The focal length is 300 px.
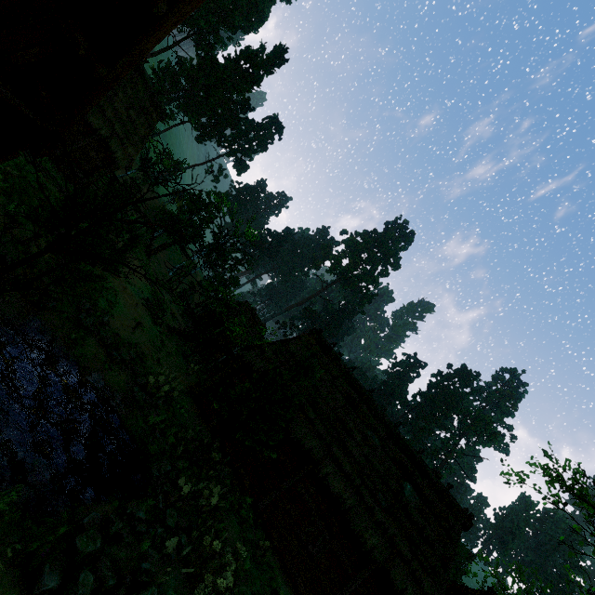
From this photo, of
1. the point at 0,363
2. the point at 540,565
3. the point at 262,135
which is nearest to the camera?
the point at 0,363

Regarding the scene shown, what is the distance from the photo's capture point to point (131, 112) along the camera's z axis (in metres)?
19.3

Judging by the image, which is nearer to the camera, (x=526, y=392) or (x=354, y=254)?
(x=354, y=254)

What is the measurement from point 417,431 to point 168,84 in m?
83.9

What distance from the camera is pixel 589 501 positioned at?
1168 centimetres

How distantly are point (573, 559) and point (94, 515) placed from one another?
114056mm

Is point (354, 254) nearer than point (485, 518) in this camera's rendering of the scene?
Yes

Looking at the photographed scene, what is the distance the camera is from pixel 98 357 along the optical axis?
10328 millimetres

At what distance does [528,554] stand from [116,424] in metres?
109

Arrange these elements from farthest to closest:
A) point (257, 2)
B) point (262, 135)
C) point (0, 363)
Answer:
point (262, 135) → point (257, 2) → point (0, 363)

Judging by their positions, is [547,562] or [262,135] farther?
[547,562]

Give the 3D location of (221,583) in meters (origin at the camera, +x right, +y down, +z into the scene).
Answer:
(-1.83, 6.89, 7.17)

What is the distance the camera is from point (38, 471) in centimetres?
620

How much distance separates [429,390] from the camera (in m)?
72.9

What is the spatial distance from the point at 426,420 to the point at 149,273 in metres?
62.8

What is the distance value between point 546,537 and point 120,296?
11216 cm

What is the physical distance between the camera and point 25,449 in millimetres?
6293

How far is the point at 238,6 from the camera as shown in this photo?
49125 mm

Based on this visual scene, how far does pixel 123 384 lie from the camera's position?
36.2 feet

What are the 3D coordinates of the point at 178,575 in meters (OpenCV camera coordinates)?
(-3.02, 7.01, 7.52)

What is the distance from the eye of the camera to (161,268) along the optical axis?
34.6 m

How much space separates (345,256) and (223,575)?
7000 centimetres

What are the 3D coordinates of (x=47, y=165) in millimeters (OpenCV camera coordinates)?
(-12868, -6829, 15336)
